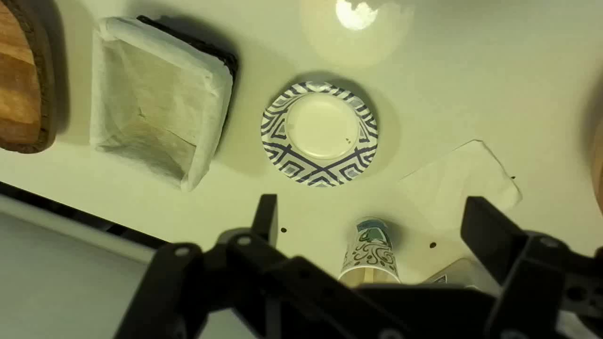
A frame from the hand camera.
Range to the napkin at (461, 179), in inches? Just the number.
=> 18.8
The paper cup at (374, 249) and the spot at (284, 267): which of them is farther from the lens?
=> paper cup at (374, 249)
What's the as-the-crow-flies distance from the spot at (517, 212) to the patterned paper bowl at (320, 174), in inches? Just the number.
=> 11.2
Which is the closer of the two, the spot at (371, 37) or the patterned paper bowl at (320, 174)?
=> spot at (371, 37)
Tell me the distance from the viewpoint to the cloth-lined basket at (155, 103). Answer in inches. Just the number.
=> 18.9
